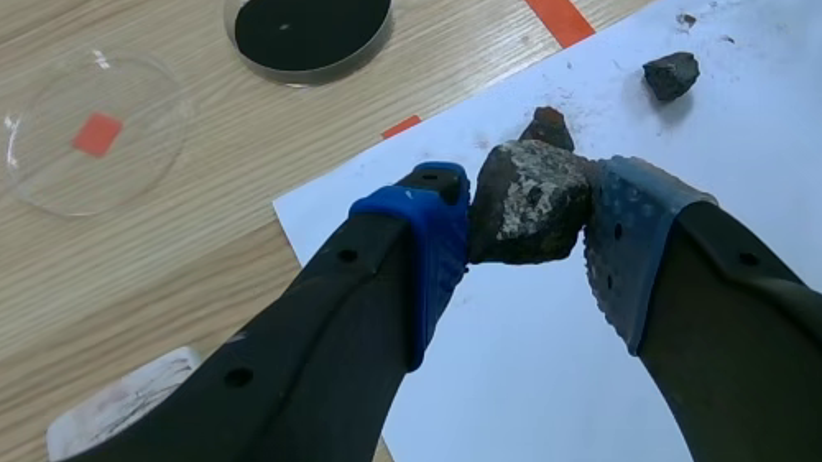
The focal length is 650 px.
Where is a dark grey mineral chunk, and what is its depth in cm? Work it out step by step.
Pixel: (530, 201)
Opposite edges: (530, 140), (530, 263)
Size in the image = 263 − 140 = 123 px
True size ≈ 2.9 cm
Distance = focal length × true size / size in the image = 650 × 2.9 / 123 = 15.3 cm
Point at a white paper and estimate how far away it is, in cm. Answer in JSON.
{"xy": [760, 163], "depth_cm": 29.3}
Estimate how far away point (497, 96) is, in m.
0.32
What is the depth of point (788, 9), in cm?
32.9
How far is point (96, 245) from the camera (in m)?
0.29
